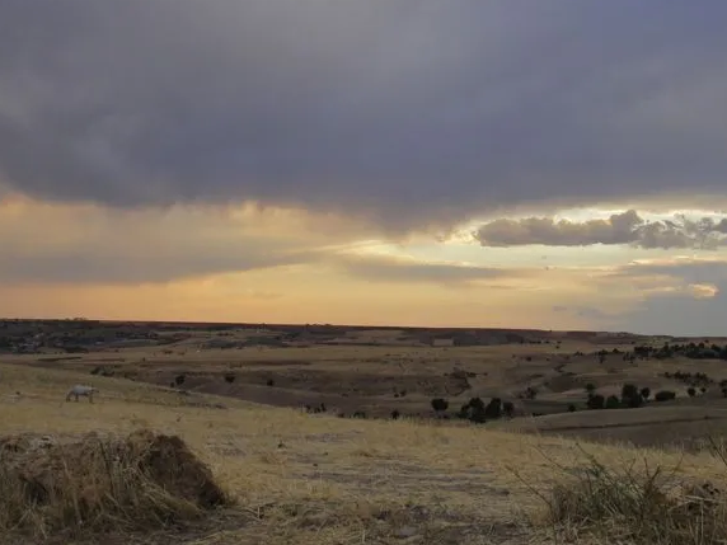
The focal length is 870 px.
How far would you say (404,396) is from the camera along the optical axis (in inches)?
2569

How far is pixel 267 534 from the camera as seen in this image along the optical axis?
25.8 ft

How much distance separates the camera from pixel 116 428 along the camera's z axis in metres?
21.5

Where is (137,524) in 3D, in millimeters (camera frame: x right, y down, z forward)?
(-2123, 2378, 8382)

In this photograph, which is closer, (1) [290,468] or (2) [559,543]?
(2) [559,543]

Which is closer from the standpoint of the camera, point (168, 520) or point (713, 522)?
point (713, 522)

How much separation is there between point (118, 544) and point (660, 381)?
209 feet

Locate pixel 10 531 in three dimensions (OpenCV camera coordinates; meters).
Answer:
(-3.32, 2.45, 8.47)

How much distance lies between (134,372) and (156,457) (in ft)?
237

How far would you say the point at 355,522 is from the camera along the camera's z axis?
26.3 feet

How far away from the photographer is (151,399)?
133 feet

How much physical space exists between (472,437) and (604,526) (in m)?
13.5

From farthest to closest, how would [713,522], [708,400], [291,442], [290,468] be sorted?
1. [708,400]
2. [291,442]
3. [290,468]
4. [713,522]

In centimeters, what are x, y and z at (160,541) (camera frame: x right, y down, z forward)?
(-183, 244, 801)

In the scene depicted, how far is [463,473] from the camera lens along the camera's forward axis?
12458 mm

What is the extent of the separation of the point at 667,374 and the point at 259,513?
67.8 metres

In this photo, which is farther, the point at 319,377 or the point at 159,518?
the point at 319,377

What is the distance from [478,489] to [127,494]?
13.5 ft

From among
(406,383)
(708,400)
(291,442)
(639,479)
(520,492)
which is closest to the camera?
(639,479)

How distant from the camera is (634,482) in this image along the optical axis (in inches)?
286

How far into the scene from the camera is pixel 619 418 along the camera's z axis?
3853cm

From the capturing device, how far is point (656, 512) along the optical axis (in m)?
6.71

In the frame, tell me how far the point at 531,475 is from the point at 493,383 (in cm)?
6594
